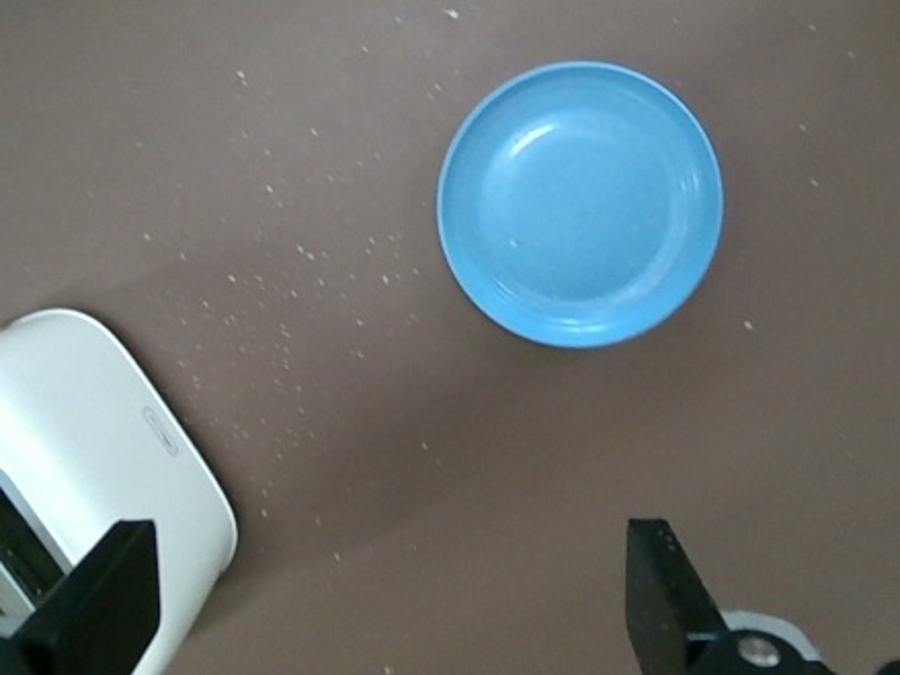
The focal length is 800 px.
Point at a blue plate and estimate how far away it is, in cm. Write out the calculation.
Location: (583, 177)
Edges: (437, 204), (722, 204)
Apparent span = 722 - 437 = 285 px
Physical span ≈ 19.8 cm
Depth = focal length * physical span / apparent span = 800 * 19.8 / 285 = 55.6 cm
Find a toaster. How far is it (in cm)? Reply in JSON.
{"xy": [25, 442], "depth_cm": 42.2}
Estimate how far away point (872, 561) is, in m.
0.61
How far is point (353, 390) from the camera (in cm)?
58.5
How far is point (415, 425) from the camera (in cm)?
58.9
